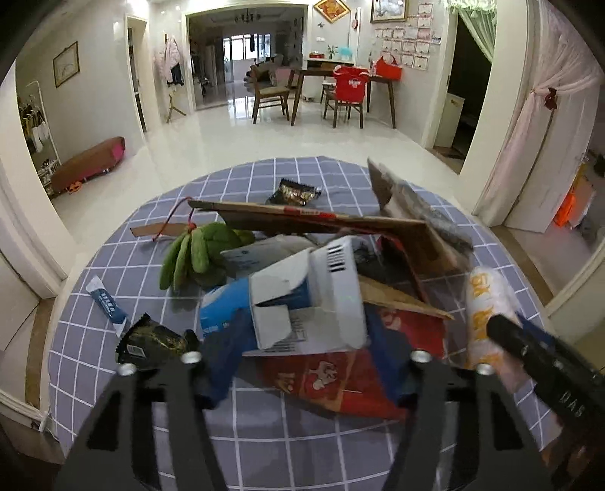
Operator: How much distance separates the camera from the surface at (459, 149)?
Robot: 94.8 inches.
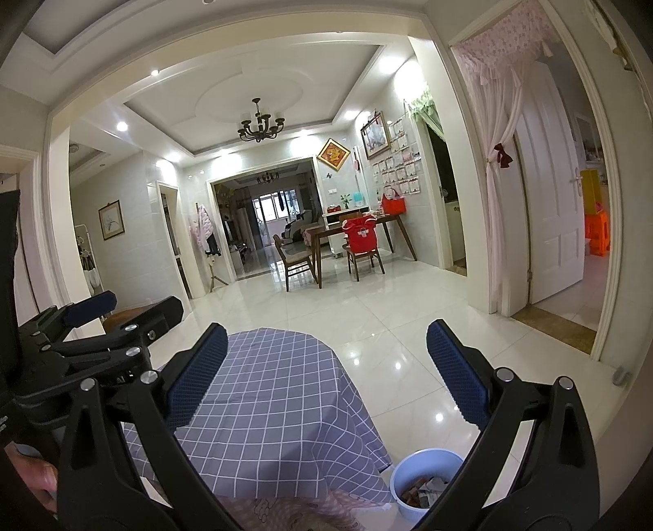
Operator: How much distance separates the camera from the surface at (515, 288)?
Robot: 57.4 inches.
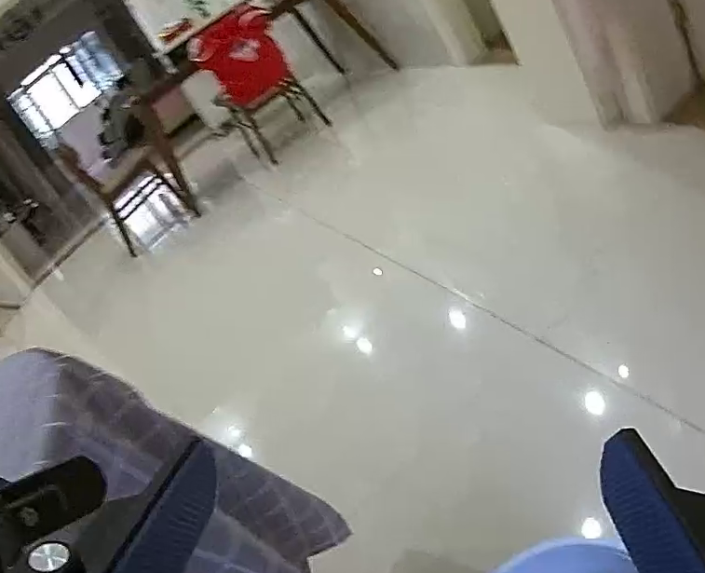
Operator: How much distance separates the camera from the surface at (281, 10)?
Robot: 114.2 inches.
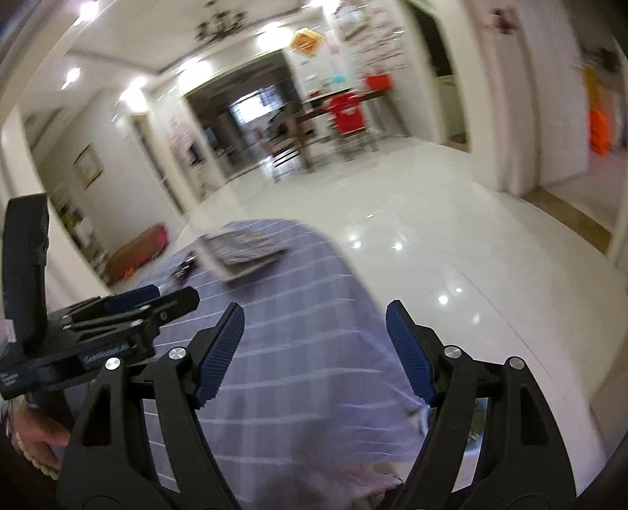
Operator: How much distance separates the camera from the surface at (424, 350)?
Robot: 2.9 inches.
